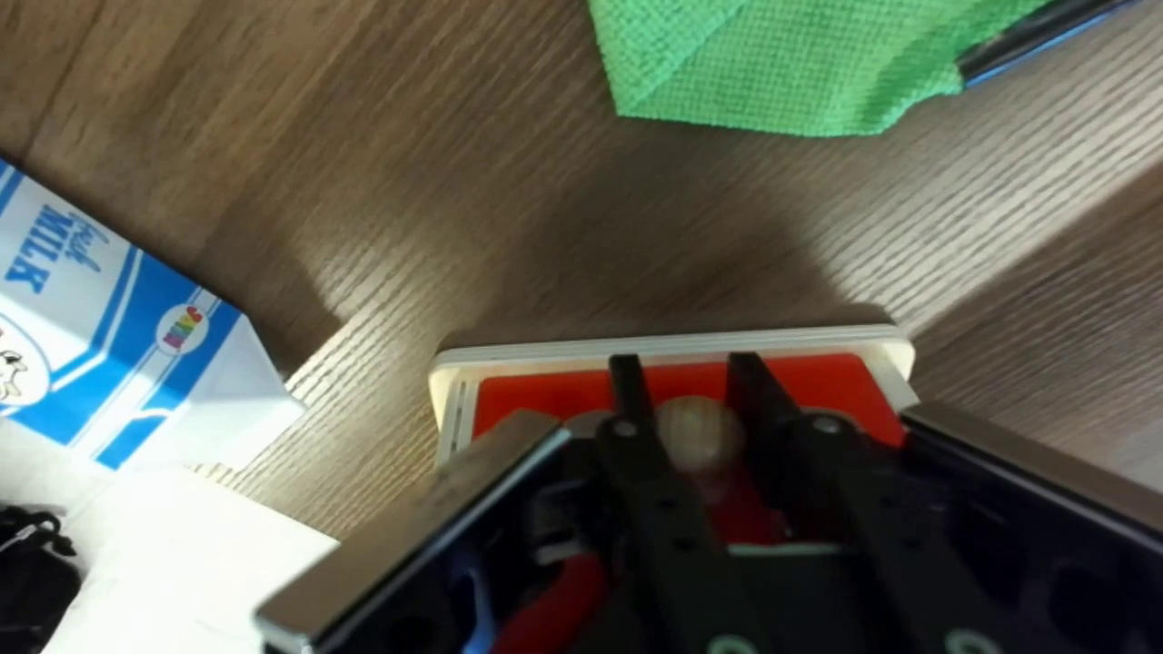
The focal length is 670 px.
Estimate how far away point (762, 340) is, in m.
0.204
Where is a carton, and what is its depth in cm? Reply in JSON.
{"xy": [137, 337], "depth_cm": 17.0}
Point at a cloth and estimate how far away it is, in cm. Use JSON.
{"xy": [782, 82], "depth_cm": 16.2}
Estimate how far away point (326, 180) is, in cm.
18.3
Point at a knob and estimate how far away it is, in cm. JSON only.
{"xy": [698, 435], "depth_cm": 15.2}
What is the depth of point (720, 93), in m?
0.165
